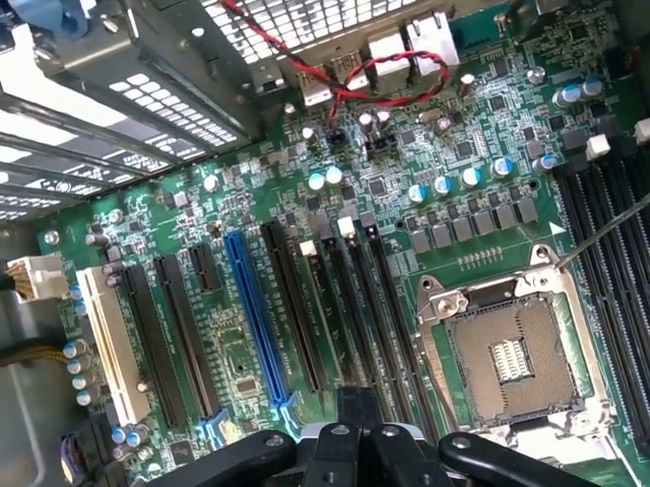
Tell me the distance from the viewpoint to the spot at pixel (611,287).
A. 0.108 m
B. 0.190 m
B.
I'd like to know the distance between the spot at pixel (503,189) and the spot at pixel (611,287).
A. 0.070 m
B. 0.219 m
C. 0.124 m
A.
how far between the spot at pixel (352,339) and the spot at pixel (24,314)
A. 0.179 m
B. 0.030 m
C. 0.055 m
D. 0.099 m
A.
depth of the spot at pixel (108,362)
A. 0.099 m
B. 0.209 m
B.
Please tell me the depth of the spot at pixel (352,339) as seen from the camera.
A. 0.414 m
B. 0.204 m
B.
